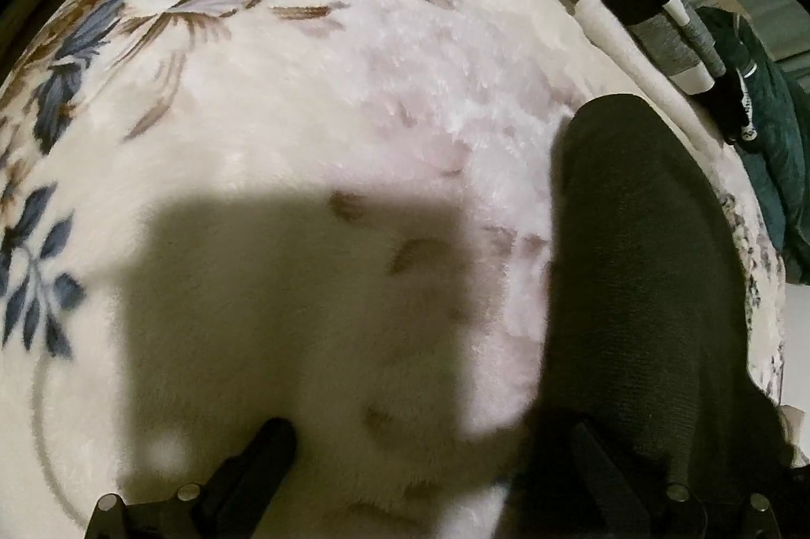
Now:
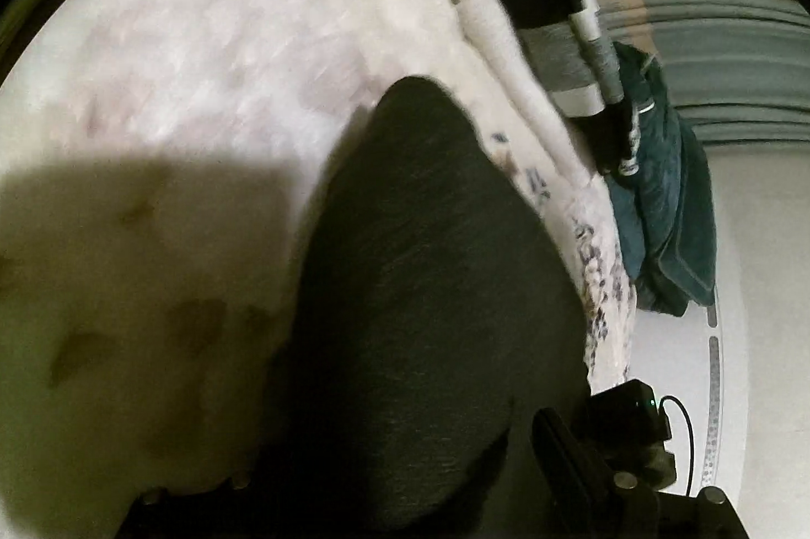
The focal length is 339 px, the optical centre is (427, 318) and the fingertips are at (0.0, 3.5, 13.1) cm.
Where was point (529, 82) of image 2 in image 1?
[651, 70]
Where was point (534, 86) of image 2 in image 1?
[655, 73]
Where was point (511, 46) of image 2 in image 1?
[628, 42]
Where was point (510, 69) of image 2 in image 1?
[633, 62]
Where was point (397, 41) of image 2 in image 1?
[557, 57]
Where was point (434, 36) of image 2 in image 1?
[575, 47]
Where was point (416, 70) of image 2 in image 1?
[577, 79]
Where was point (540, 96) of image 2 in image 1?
[663, 81]
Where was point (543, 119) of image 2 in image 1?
[671, 101]
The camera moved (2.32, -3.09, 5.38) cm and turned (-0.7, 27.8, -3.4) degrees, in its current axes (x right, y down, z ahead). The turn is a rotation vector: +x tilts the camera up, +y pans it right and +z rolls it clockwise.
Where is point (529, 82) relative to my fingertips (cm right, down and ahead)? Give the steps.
In image 1: (651, 70)
Lens distortion: too large to triangulate
Estimated depth ~ 22.4 cm
Right of the camera ~ 8.5 cm
Down from the camera ~ -19.8 cm
Offset = (right, down, depth) - fingertips = (8.5, -19.8, 22.4) - (0.0, 3.5, 13.1) = (8.5, -23.3, 9.3) cm
Between the fingers? no
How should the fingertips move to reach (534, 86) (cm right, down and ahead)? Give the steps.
In image 1: (655, 73)
Lens distortion: too large to triangulate
Estimated depth ~ 22.8 cm
Right of the camera ~ 9.1 cm
Down from the camera ~ -19.8 cm
Offset = (right, down, depth) - fingertips = (9.1, -19.8, 22.8) - (0.0, 3.5, 13.1) = (9.1, -23.3, 9.7) cm
Between the fingers? no
